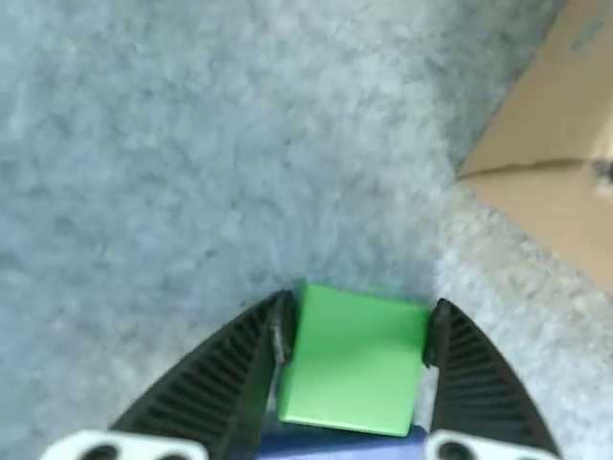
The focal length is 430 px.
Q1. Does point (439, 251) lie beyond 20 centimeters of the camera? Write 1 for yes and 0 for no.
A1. 0

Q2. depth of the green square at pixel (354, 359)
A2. 9.8 centimeters

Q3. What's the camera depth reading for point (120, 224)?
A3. 8.7 centimeters

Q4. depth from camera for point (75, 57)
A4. 8.2 centimeters

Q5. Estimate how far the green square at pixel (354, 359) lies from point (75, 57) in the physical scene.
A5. 8.4 centimeters

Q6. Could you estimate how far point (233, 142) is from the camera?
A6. 8.7 centimeters

